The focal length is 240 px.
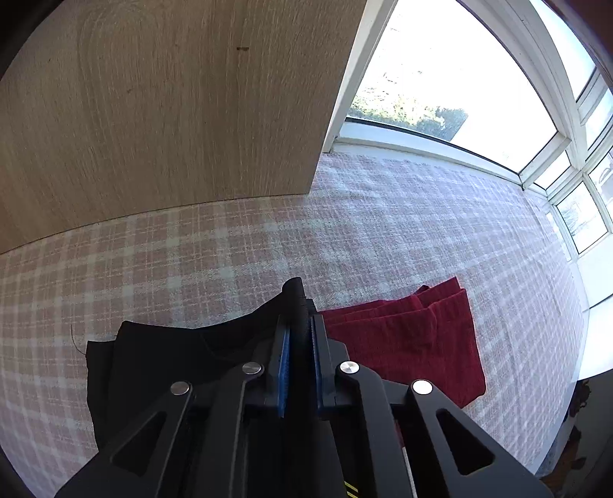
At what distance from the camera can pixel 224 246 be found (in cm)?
21.4

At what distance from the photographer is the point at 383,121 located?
0.35 m

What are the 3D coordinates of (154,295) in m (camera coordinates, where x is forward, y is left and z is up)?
(0.177, 0.130, -0.031)

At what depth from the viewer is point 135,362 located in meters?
0.14

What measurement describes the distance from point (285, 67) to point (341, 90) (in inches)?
5.08

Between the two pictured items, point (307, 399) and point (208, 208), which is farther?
point (208, 208)

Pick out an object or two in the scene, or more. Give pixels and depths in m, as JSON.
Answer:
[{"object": "wooden board", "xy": [172, 100], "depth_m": 0.126}]

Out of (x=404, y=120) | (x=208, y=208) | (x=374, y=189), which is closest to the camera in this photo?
(x=208, y=208)

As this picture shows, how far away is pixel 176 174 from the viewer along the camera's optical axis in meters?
0.18

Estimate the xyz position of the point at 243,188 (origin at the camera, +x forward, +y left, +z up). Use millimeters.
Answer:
(227, 60, 73)

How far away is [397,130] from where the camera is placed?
372mm

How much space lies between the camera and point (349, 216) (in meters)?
0.27

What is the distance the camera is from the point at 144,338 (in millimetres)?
148

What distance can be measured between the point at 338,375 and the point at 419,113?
458mm

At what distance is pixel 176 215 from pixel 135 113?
116mm

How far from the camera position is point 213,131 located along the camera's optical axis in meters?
0.16

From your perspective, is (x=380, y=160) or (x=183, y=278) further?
(x=380, y=160)

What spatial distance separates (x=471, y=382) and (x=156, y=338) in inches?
12.01
